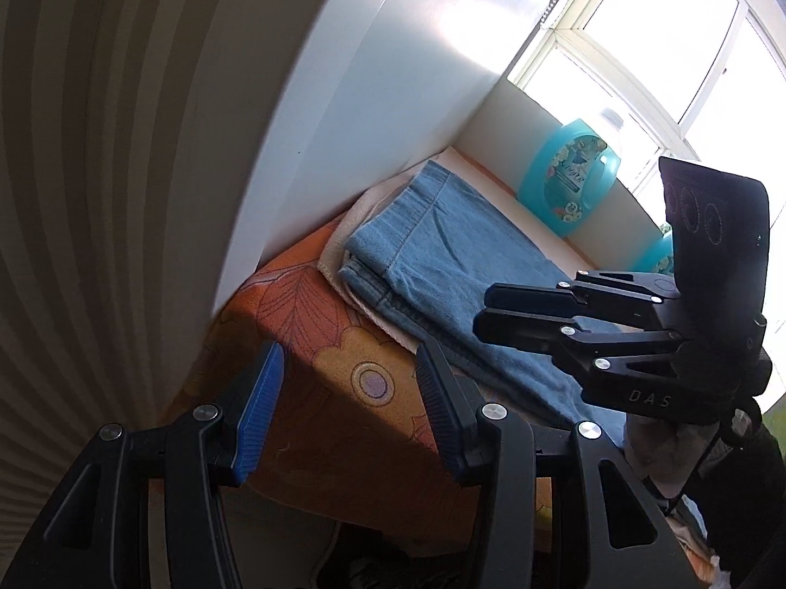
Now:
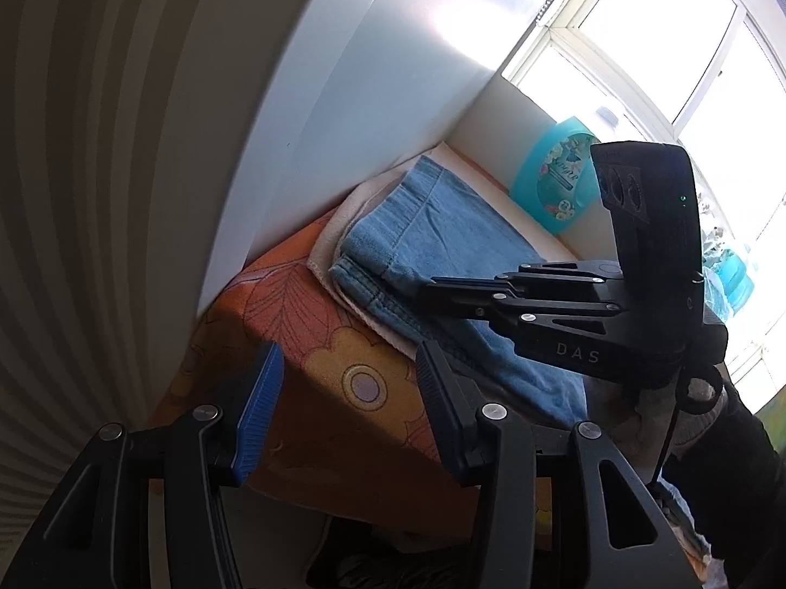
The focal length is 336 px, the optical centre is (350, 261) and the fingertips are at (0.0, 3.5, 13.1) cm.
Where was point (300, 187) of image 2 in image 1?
[310, 191]
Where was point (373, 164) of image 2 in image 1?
[381, 168]
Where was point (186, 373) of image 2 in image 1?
[199, 373]
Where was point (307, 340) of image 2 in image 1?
[318, 339]
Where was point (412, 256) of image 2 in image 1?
[419, 256]
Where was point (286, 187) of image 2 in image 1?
[296, 190]
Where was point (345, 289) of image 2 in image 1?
[355, 290]
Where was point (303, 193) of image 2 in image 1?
[313, 197]
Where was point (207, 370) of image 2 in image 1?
[219, 370]
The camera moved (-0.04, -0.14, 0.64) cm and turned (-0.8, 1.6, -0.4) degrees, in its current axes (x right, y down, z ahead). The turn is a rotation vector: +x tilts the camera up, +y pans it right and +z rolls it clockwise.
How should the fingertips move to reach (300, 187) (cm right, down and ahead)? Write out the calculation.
In image 1: (310, 191)
Lens distortion: small
With the camera's turn undone = (310, 191) rotated by (0.8, -1.6, 0.4) degrees = (301, 186)
Parallax in x = 301 - 300 = 1 px, too small to triangulate
Estimated depth ≈ 16.1 cm
Right of the camera = (x - centre x) × depth / focal length = (300 - 350) × 16.1 / 336 = -2.4 cm
Down from the camera = (y - centre y) × depth / focal length = (187 - 261) × 16.1 / 336 = -3.5 cm
Offset = (right, down, depth) - fingertips = (-2.4, -3.5, 16.1) - (0.0, 3.5, 13.1) = (-2.4, -7.0, 3.0) cm
Between the fingers? no
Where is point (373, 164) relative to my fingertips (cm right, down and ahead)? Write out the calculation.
In image 1: (381, 168)
Lens distortion: small
With the camera's turn undone = (381, 168) rotated by (0.8, -1.6, 0.4) degrees = (372, 163)
Parallax in x = 372 - 373 = -1 px, too small to triangulate
Estimated depth ≈ 26.7 cm
Right of the camera ≈ 1.9 cm
Down from the camera ≈ -7.9 cm
Offset = (right, down, depth) - fingertips = (1.9, -7.9, 26.7) - (0.0, 3.5, 13.1) = (1.9, -11.4, 13.6) cm
Between the fingers? no
